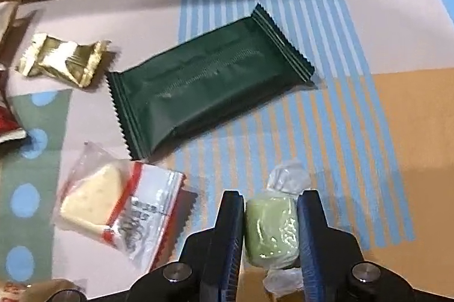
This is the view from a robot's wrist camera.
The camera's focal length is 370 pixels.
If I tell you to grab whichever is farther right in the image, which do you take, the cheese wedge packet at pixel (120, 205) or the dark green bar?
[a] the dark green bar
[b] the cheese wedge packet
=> a
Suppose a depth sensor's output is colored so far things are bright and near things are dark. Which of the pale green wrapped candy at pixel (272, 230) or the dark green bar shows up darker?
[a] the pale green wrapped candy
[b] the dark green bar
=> a
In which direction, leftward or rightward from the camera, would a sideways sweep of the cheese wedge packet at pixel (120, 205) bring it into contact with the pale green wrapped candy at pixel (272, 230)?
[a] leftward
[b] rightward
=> b
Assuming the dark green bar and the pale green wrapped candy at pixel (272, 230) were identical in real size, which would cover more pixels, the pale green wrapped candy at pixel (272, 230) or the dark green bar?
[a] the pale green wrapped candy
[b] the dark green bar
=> a
